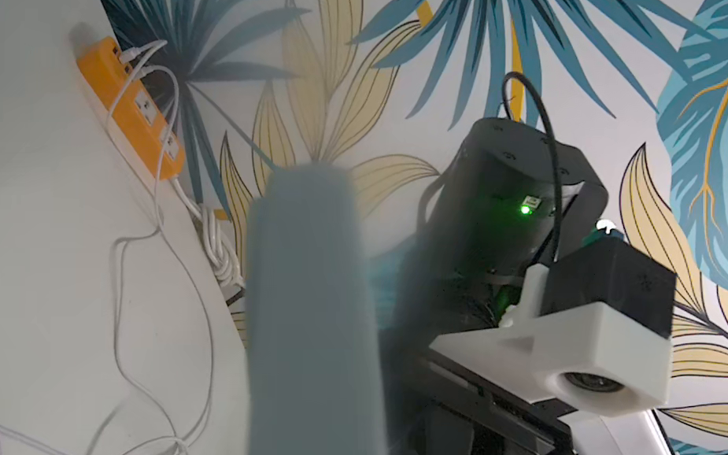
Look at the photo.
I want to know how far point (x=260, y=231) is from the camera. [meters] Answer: 0.089 m.
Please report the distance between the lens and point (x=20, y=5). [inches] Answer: 20.0 in.
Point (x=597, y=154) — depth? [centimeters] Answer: 70.4 cm.
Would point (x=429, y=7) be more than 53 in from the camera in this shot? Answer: No.
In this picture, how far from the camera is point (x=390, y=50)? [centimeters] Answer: 69.4 cm.
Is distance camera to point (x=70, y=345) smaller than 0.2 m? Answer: No.
